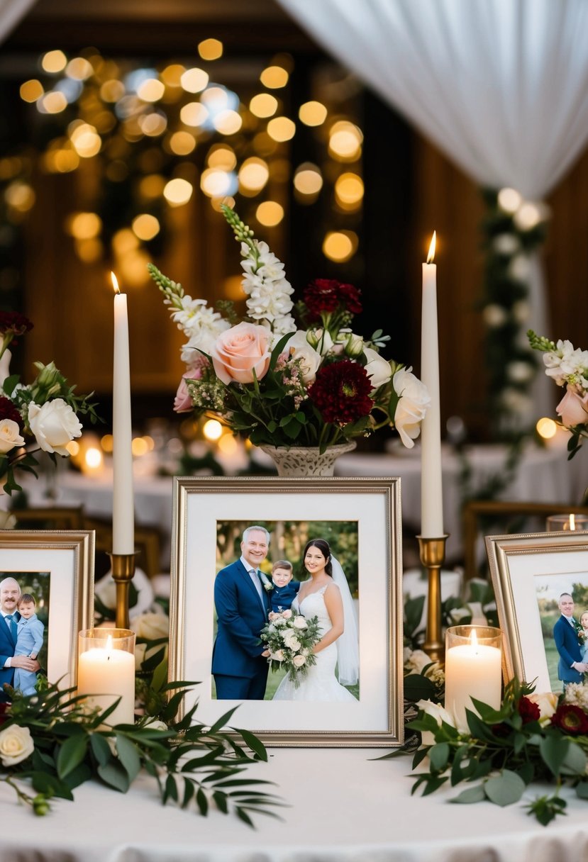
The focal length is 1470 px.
Input: What length does the floral arrangement @ <288, 360> have?
(A) 1.79 metres (B) 0.84 metres (C) 0.39 metres
Output: C
Input: Find the distance between the brass candlestick holder @ <434, 595> and the camera.
(A) 0.18 metres (B) 0.89 metres (C) 1.95 metres (D) 0.41 metres
Output: C
Input: Please estimate how far the floral arrangement @ <288, 360> lies from the brass candlestick holder @ <434, 595>.
(A) 0.75 metres (B) 0.38 metres
Output: B
Input: What depth would a depth sensor at the camera report for the floral arrangement @ <288, 360>?
(A) 3.69 metres (B) 0.92 metres (C) 7.37 metres (D) 1.84 metres
Output: D
Input: how wide the framed wedding photo @ <265, 580> is?
(A) 0.30 metres (B) 0.51 metres (C) 0.17 metres
Output: A
